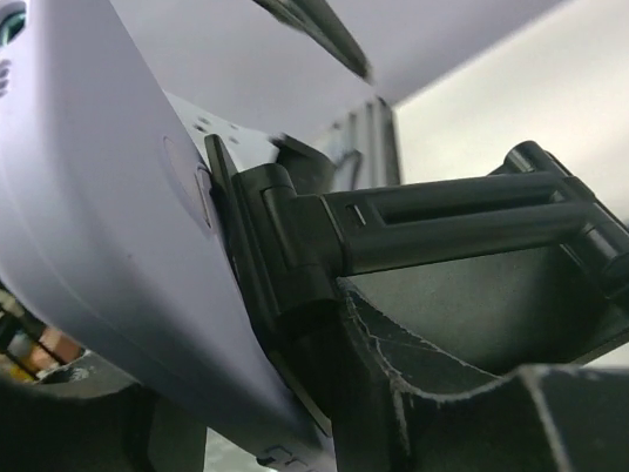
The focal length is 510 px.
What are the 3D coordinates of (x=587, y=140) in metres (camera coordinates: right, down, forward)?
(0.227, -0.080, 0.438)

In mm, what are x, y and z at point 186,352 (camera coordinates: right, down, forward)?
(-19, 17, 72)

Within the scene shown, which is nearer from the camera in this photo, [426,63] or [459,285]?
[459,285]

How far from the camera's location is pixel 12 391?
0.128ft

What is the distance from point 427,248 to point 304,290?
0.04 metres

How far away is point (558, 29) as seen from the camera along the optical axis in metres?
0.56

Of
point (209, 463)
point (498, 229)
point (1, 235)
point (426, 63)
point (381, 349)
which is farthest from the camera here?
point (426, 63)

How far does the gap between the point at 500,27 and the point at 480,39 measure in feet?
0.09

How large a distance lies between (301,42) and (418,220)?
60.6cm

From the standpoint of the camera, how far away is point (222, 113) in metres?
0.76

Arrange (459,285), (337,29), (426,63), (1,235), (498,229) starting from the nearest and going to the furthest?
(1,235) → (498,229) → (459,285) → (337,29) → (426,63)

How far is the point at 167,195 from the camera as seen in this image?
0.09 metres

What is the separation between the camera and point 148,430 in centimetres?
7.0

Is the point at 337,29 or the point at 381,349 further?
the point at 337,29

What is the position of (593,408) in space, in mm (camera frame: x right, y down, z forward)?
(18, 11, 34)

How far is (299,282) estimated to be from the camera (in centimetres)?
11.0

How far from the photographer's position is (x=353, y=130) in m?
0.72

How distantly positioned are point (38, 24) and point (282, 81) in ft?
2.23

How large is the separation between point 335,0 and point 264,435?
25.33 inches

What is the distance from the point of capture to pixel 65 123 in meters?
0.06

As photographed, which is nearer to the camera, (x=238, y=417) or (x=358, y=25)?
(x=238, y=417)

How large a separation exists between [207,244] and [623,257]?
0.417 ft

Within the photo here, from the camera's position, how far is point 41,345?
2708 millimetres
